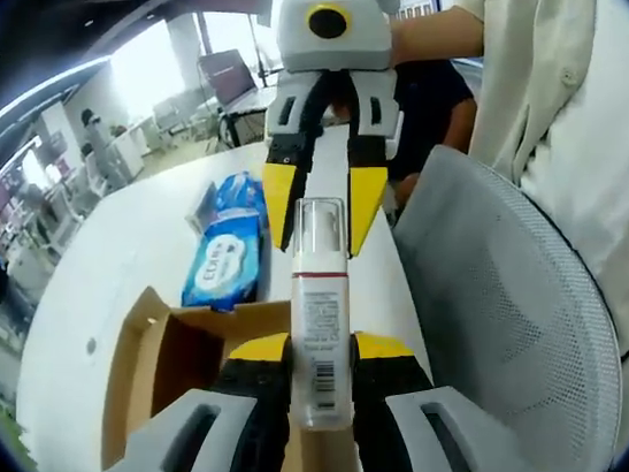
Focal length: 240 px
How far is the surface at (168, 220) from where the picture was taken?
53.8 cm
How far away does the surface at (123, 290) sit from the point where this was shot?
39.4 cm
What's the distance from my viewpoint to the surface at (278, 221)?
12.9 cm
Report the point-to-point distance between the surface at (278, 221) and the surface at (353, 286).
22.0 cm
Tell me the distance from the viewpoint to the surface at (205, 413).
5.1 cm
